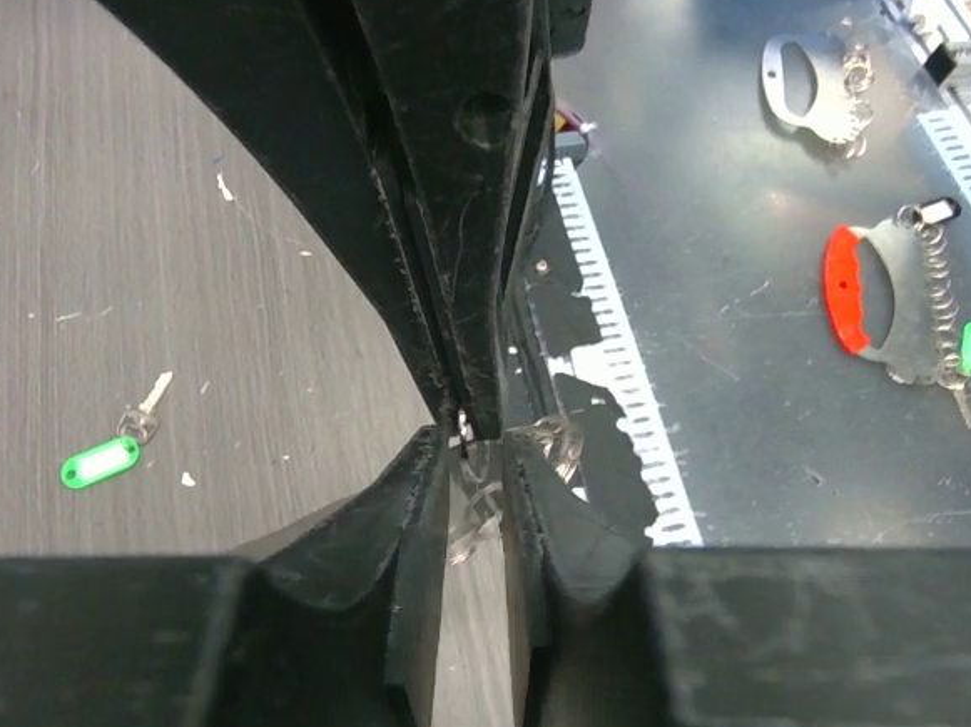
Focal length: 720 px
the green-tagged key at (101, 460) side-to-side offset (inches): left: 9.5
